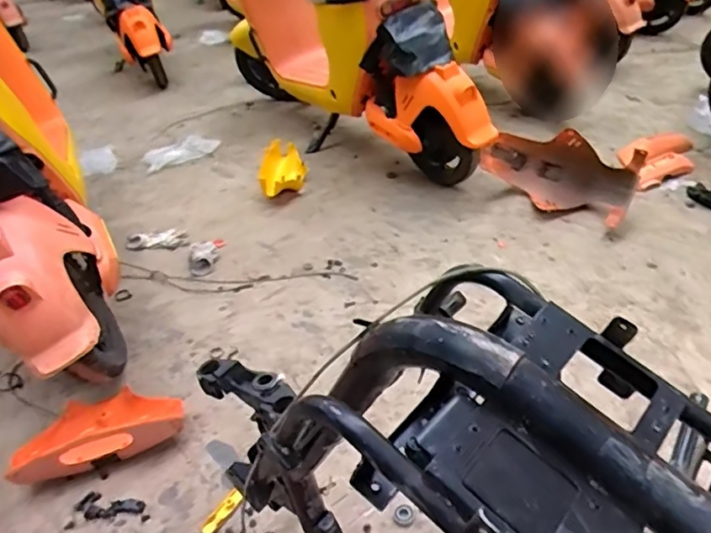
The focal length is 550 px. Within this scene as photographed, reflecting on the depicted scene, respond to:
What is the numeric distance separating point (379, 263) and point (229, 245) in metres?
0.417

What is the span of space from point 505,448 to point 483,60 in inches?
88.97

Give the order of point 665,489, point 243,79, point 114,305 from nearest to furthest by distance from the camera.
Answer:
point 665,489
point 114,305
point 243,79

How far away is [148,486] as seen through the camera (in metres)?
0.944

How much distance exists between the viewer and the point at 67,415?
3.294 feet

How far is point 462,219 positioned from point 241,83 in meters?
1.382

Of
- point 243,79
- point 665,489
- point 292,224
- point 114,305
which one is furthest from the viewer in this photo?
point 243,79

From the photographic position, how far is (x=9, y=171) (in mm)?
908

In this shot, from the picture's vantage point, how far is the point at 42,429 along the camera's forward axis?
1.012 meters

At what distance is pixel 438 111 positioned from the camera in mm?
1571

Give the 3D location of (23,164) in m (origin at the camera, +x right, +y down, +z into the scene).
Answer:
(-0.556, -0.172, 0.922)

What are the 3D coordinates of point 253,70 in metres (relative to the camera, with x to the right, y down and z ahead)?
(-0.459, -0.886, 2.480)

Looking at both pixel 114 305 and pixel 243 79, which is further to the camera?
pixel 243 79

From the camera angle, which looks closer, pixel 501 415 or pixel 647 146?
pixel 501 415

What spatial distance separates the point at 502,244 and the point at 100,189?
3.915ft

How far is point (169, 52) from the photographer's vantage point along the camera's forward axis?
2.463 m

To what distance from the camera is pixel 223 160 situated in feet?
6.104

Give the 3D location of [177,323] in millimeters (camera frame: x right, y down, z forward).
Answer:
(-414, 132, 1276)

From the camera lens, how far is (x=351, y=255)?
1.488 m

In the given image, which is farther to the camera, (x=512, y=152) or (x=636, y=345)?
(x=512, y=152)

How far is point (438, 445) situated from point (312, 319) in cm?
99.9

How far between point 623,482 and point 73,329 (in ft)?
2.790

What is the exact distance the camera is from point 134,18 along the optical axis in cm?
216.4
